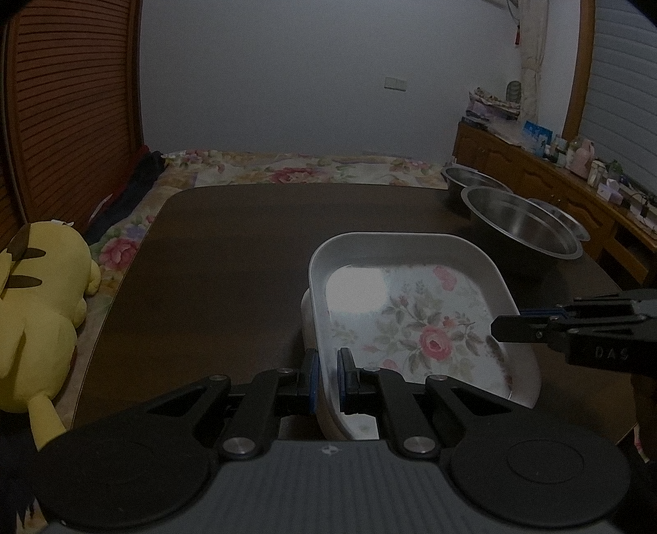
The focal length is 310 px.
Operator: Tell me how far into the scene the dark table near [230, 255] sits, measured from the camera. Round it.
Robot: Looks like 29 centimeters.
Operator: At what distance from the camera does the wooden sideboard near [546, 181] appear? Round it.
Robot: Estimated at 128 centimeters.
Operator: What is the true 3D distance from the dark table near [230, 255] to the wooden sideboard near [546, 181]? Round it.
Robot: It comes to 169 centimeters.
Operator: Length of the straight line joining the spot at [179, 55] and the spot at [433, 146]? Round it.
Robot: I'd say 200 centimeters.
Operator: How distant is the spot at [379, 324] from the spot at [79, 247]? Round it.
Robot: Best guess: 60 centimeters.
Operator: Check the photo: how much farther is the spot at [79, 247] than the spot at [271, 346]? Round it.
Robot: 24 centimeters farther.
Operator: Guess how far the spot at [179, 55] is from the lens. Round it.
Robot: Around 139 centimeters.
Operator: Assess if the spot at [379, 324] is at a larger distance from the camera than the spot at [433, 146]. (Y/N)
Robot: N
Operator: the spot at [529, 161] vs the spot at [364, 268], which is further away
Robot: Probably the spot at [529, 161].
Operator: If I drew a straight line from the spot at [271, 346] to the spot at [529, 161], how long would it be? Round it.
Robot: Approximately 183 centimeters.
